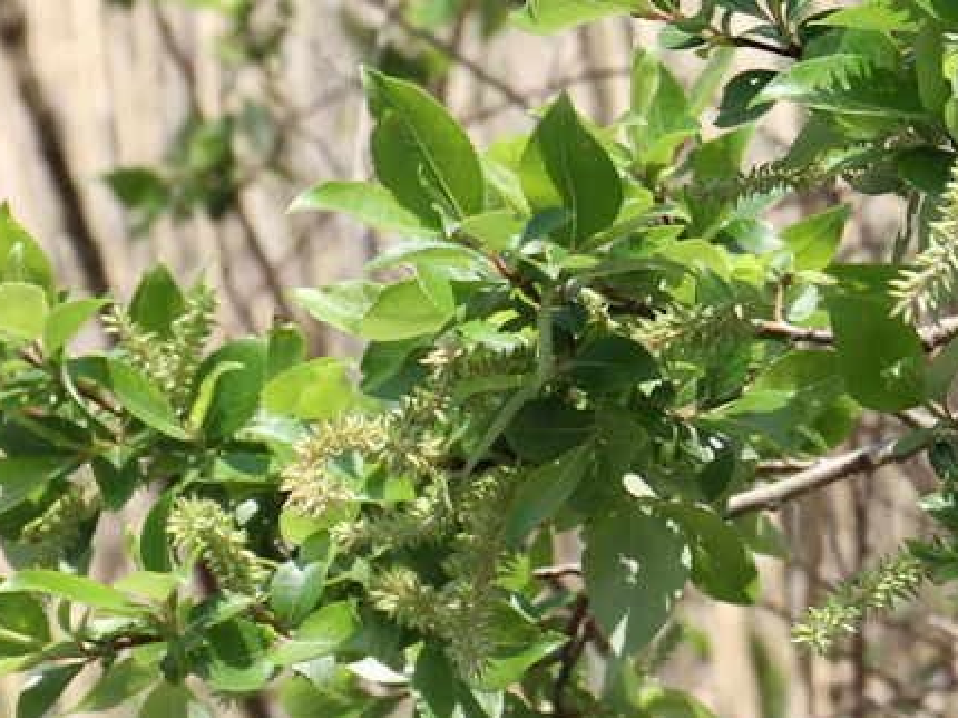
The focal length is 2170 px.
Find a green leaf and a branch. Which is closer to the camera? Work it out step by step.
Green leaf: at (845, 88), depth ≈ 67.9 cm
Branch: at (820, 476), depth ≈ 83.8 cm
Depths: 67.9 < 83.8
Closer: green leaf
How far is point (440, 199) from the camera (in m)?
0.71
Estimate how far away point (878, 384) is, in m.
0.71
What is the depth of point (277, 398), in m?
0.80
